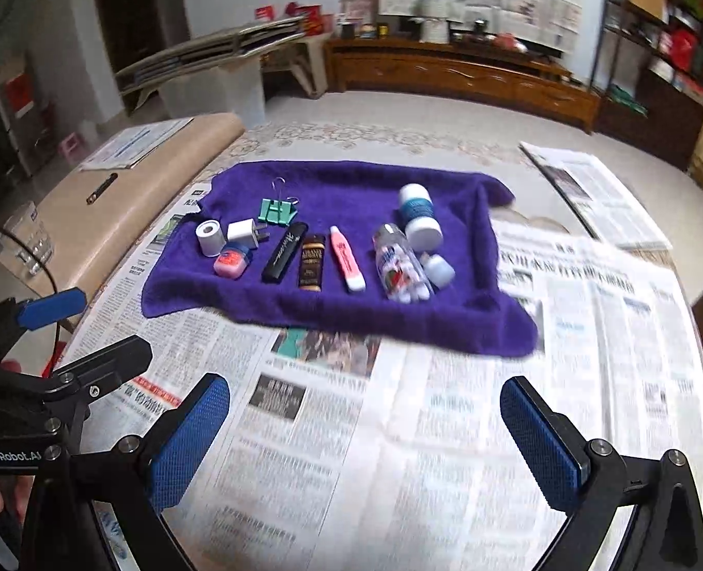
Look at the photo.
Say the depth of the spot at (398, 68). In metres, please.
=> Approx. 1.661m.
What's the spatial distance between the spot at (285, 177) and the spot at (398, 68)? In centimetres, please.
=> Approx. 179.5cm.
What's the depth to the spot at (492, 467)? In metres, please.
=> Approx. 0.189m.
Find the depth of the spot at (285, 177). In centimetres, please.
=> Approx. 40.2cm.
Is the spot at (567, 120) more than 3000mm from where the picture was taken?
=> No.
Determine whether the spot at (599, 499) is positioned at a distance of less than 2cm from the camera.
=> No.
